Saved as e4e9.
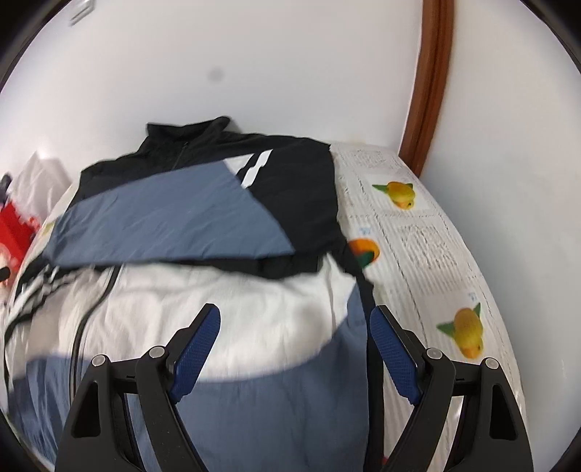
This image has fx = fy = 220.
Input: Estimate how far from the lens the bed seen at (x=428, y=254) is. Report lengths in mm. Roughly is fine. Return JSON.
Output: {"answer_mm": 263}
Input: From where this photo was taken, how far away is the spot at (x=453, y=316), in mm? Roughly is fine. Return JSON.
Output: {"answer_mm": 202}
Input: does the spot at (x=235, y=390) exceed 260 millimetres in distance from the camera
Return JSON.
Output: {"answer": false}
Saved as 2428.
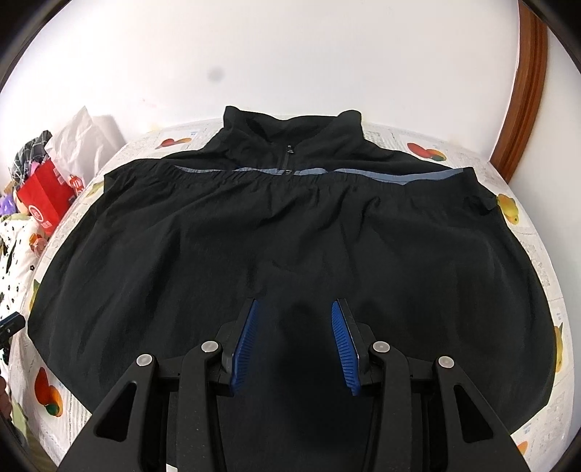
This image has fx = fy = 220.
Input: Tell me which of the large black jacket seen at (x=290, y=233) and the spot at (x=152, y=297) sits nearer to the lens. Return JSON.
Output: {"answer": "spot at (x=152, y=297)"}
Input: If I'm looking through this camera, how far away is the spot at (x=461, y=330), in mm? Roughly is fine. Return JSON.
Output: {"answer_mm": 123}
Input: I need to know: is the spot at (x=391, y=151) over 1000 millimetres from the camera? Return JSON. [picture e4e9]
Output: {"answer": false}
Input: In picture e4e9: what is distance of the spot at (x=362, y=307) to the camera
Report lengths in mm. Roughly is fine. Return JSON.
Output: {"answer_mm": 184}
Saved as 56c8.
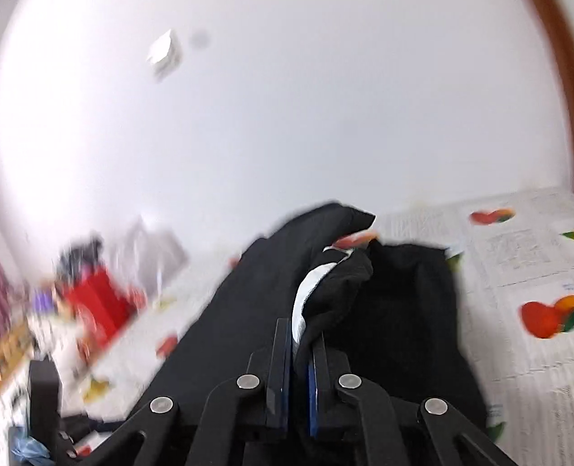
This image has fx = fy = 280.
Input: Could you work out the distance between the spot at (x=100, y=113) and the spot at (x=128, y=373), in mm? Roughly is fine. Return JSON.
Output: {"answer_mm": 573}
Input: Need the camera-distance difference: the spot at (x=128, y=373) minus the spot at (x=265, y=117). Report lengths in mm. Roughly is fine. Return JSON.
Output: {"answer_mm": -230}
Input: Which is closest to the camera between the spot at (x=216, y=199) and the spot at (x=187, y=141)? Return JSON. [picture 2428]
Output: {"answer": "spot at (x=216, y=199)"}
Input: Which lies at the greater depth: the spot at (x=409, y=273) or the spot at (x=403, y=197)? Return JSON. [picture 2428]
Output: {"answer": "spot at (x=403, y=197)"}
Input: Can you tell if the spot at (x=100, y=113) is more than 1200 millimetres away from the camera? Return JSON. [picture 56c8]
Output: {"answer": false}
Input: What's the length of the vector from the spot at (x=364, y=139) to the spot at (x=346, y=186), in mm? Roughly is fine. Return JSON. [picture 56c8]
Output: {"answer_mm": 102}
